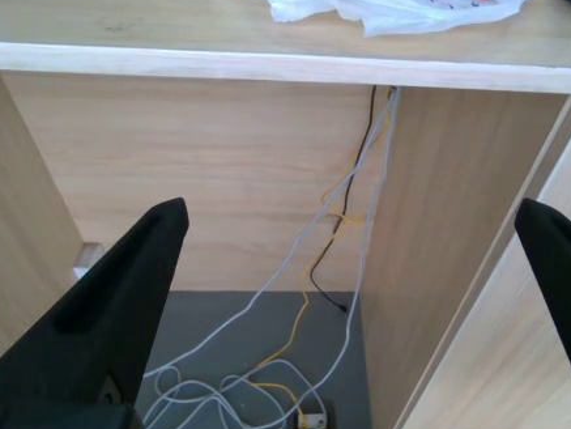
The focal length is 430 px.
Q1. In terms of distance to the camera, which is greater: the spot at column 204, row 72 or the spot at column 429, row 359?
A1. spot at column 429, row 359

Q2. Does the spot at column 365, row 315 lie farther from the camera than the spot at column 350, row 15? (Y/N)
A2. Y

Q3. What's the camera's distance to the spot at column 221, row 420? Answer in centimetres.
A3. 109.7

